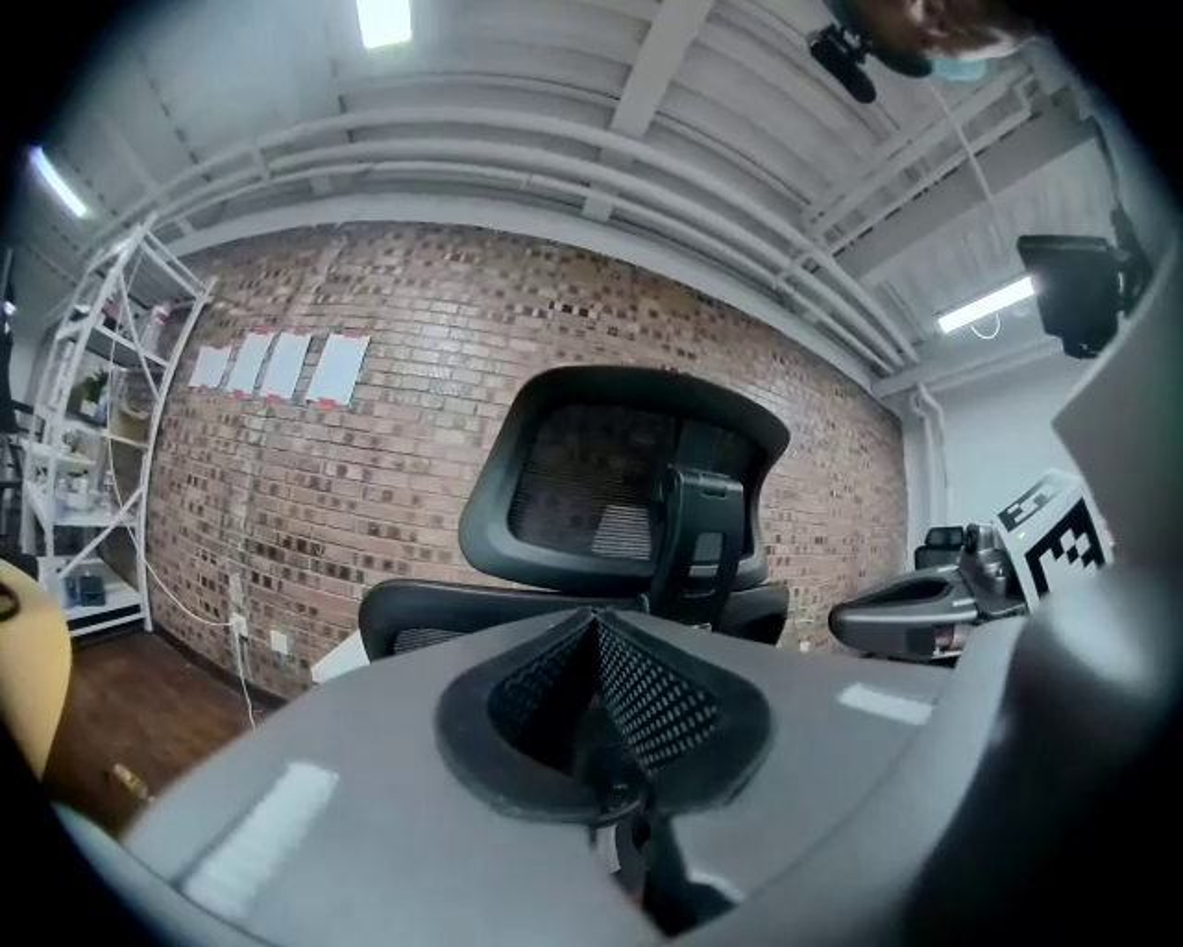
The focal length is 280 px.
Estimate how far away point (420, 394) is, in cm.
90.6
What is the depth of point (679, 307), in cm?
127.2
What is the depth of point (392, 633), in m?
0.181
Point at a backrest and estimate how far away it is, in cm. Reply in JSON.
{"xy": [564, 511], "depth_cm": 22.6}
